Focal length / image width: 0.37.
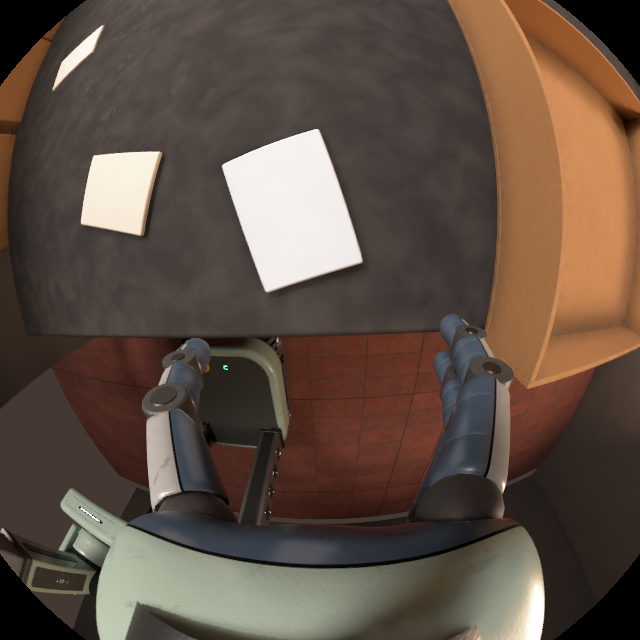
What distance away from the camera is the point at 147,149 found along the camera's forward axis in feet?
0.575

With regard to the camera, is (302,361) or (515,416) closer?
(302,361)

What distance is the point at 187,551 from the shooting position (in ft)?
0.064

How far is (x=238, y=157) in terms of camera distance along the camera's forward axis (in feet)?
0.598

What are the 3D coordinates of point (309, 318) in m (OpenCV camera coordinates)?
(-0.011, -0.002, 0.247)

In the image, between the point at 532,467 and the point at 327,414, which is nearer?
the point at 327,414

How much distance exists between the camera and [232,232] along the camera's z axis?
0.709ft

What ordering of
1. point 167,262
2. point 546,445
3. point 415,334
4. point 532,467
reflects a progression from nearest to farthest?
point 167,262
point 415,334
point 546,445
point 532,467

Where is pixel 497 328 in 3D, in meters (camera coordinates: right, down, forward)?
(0.203, 0.010, 0.221)

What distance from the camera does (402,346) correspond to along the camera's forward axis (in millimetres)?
1092

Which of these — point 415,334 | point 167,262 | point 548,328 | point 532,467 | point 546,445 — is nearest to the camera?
point 548,328

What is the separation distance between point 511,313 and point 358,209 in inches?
7.59

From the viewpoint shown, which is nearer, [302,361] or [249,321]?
[249,321]

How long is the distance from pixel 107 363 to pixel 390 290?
1865 millimetres

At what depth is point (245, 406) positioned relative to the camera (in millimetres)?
914

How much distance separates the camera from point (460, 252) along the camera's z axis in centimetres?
21.8

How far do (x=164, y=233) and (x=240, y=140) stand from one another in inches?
5.07

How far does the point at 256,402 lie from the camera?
0.903 metres

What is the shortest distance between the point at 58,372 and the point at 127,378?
50.61 inches

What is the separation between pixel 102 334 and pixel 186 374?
0.327 meters

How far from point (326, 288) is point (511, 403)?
5.980 ft

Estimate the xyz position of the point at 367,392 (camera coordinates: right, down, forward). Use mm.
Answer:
(248, 378, 1190)

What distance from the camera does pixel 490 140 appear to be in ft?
0.547
